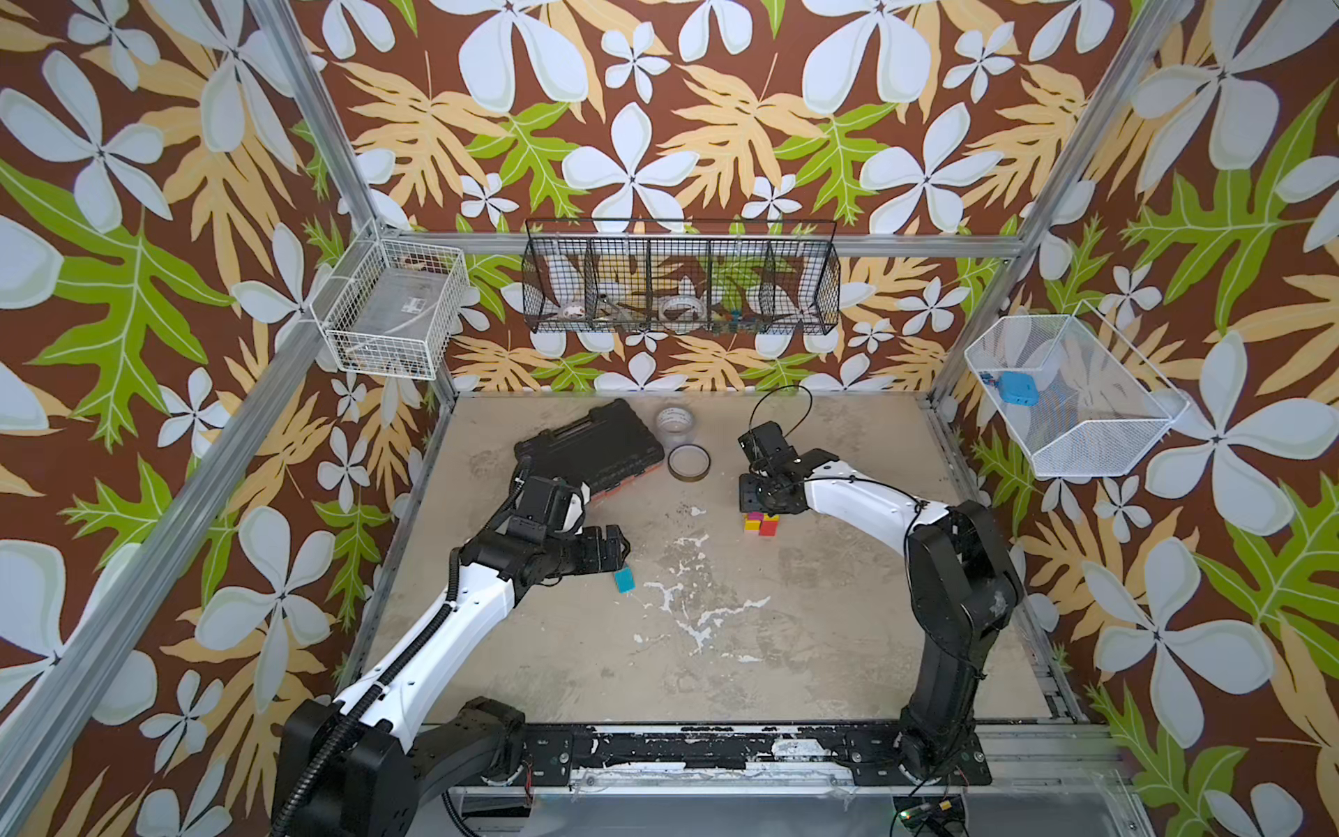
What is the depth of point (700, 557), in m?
0.962
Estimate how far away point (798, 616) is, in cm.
89.6
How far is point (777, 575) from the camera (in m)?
0.941
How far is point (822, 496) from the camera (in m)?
0.655
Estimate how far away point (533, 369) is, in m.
1.217
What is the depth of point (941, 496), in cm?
105.7
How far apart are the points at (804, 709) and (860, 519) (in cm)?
38.5
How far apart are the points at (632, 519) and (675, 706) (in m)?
0.352
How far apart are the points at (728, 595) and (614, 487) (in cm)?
30.4
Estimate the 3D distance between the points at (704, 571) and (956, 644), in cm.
49.1
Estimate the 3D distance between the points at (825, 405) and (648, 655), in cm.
69.9
